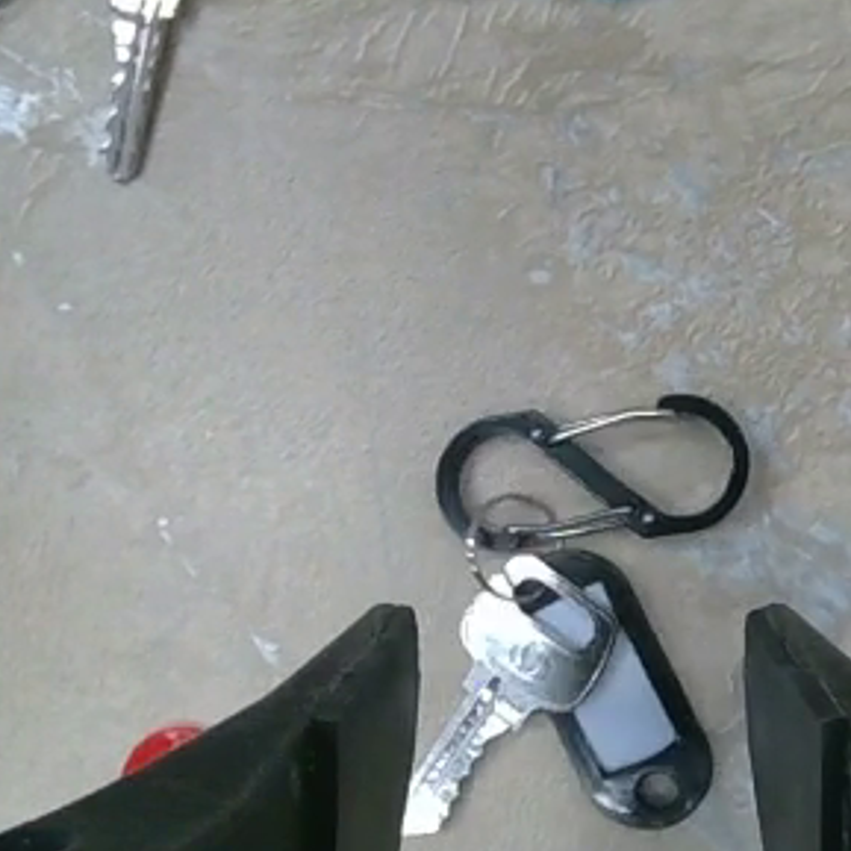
Query: Suppose a fan blew on the black clip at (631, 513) from the side that faces away from the centre of the picture. Which way would it get pushed, left or right?
Result: left
Query: Seen through the back of a slide of this image, which side holds the black clip, left or right?
Result: left
